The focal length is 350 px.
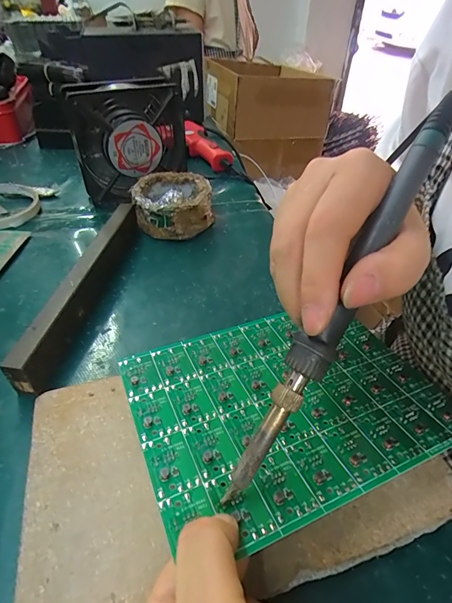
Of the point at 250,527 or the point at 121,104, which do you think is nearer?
the point at 250,527

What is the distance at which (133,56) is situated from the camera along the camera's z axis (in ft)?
1.803

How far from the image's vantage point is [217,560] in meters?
0.112

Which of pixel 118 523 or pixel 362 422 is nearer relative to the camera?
pixel 118 523

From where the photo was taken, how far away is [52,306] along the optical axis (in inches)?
9.72

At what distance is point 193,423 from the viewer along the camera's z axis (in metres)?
0.185

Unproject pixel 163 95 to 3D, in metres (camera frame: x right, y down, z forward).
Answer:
(-0.067, -0.220, 0.376)

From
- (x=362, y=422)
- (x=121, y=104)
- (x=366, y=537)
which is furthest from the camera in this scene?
(x=121, y=104)

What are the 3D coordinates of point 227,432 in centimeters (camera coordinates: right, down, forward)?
(0.1, 6.7, 18.1)

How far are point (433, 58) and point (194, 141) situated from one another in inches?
13.35

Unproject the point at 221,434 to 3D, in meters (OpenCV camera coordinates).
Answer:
(-0.002, 0.068, 0.180)

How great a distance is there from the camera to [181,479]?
0.160 meters

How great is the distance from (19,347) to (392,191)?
22.5cm

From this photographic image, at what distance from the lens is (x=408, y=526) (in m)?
0.168

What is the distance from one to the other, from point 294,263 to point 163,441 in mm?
108

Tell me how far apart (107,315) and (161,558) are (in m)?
0.180

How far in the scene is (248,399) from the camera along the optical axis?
0.198 metres

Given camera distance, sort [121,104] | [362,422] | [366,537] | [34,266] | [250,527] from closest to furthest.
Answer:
[250,527] → [366,537] → [362,422] → [34,266] → [121,104]

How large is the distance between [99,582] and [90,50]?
0.648m

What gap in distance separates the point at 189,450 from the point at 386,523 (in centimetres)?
10.1

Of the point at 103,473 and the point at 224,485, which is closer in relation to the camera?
the point at 224,485

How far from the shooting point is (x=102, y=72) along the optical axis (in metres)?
0.536

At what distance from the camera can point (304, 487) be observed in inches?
6.23
